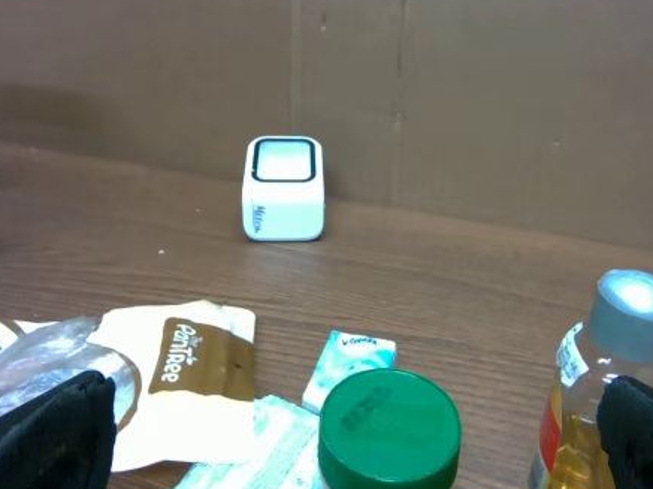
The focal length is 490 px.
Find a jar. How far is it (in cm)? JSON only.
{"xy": [390, 431], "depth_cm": 21.4}
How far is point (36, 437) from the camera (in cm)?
7.0
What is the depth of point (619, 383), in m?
0.091
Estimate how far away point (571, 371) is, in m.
0.198
